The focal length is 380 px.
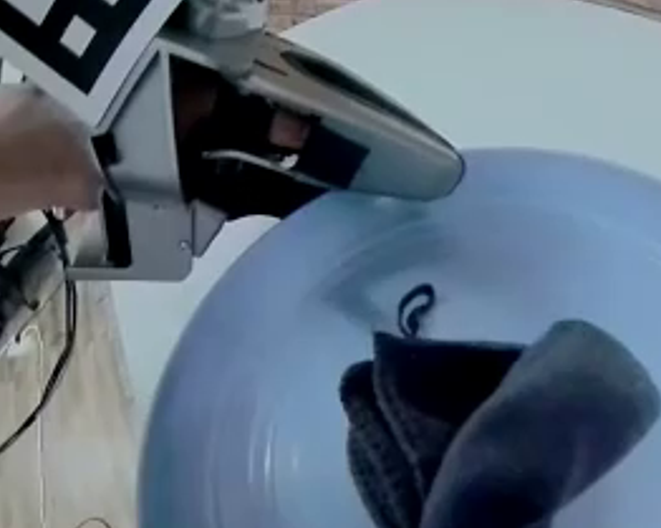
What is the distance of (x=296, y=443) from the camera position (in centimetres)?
15.3

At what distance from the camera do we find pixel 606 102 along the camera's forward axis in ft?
0.811

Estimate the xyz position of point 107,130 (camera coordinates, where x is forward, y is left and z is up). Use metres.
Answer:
(0.124, 0.073, 0.045)

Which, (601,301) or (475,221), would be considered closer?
(601,301)

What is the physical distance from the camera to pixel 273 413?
0.163 meters

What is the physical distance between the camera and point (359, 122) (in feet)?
0.481

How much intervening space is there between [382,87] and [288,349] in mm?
286

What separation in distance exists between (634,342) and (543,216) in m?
0.071

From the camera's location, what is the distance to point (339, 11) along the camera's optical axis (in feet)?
2.031

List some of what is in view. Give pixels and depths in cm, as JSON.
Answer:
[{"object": "dark cloth", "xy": [488, 448], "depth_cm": 7.9}]

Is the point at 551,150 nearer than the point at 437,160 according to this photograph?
No

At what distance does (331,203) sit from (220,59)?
3.26 inches

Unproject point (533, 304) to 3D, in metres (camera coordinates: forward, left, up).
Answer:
(0.149, -0.087, -0.015)

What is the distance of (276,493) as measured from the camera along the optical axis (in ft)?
0.469

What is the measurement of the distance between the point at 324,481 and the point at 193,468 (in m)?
0.056

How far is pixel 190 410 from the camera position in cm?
15.8

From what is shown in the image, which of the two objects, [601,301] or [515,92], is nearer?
[601,301]

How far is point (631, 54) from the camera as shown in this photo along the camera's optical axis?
0.289 metres
